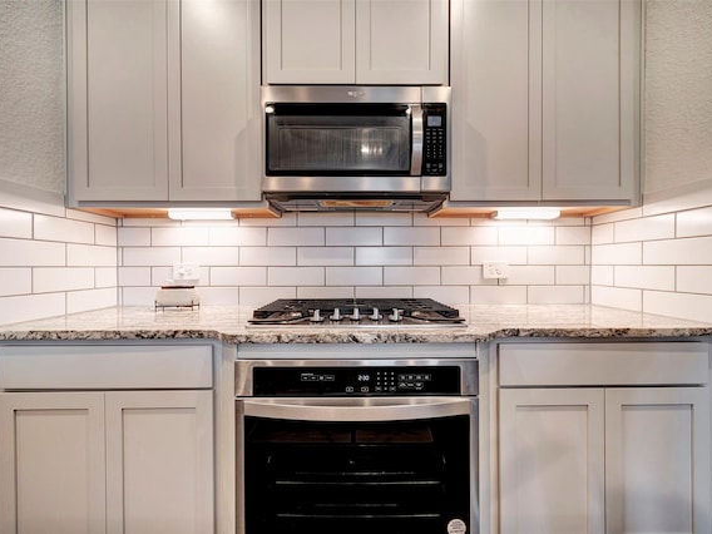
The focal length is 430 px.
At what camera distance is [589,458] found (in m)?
1.39

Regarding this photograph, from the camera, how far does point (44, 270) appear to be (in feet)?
5.24

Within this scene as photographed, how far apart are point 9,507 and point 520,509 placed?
1.63 meters

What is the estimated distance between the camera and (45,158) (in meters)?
1.57

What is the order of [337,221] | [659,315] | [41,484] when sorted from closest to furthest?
[41,484] → [659,315] → [337,221]

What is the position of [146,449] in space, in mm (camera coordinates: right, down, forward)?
(-674, 585, 1375)

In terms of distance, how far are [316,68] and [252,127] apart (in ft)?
1.09

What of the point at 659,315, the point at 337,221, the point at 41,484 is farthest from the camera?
the point at 337,221

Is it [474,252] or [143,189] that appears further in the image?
[474,252]

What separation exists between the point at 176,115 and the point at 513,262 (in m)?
1.60

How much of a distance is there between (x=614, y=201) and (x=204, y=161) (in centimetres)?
161

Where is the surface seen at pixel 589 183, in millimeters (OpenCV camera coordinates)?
(912, -326, 1672)

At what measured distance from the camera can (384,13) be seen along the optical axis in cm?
163

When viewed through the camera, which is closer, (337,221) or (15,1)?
(15,1)

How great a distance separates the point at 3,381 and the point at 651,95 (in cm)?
247

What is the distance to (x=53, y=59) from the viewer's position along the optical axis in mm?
1599

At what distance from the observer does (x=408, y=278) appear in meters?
2.04

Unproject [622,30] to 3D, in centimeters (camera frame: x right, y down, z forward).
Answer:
(102, -91, 164)

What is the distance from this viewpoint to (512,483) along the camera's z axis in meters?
1.39

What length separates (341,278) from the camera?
2.04m

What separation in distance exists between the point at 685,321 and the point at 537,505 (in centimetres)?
81

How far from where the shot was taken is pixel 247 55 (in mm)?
1642

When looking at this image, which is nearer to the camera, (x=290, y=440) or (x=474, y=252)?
(x=290, y=440)
